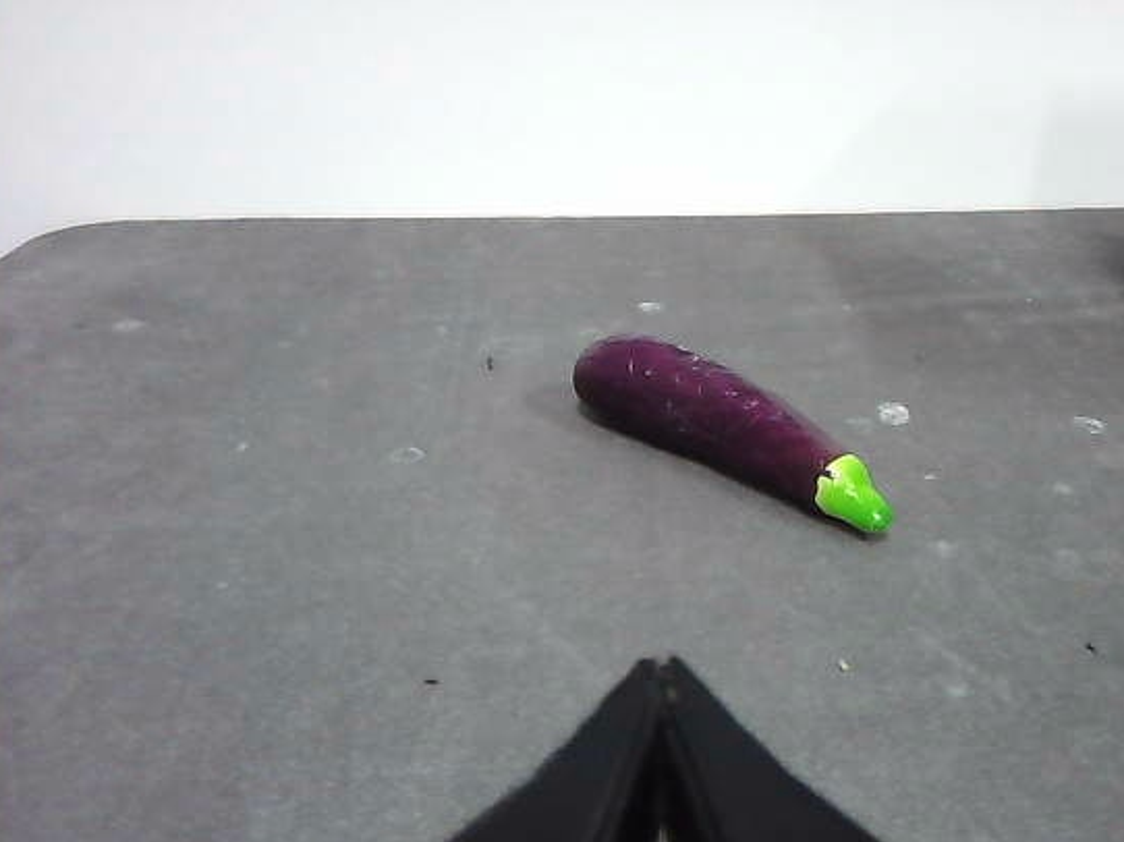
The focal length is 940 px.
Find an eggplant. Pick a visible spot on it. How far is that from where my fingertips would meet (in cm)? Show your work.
Where the fingertips would meet: at (665, 725), depth ≈ 12.3 cm
Eggplant: at (726, 426), depth ≈ 39.7 cm
Ahead = object depth − fingertip depth = 39.7 − 12.3 = 27.4 cm
Right of the fingertips ≈ 2.8 cm
Down from the fingertips ≈ -6.1 cm
Straight-line distance = √(ahead² + right² + down²) = √(27.4² + 2.8² + (-6.1)²) = 28.2 cm
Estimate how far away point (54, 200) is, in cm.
70.0
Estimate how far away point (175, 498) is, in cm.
39.3
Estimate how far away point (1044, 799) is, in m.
0.267
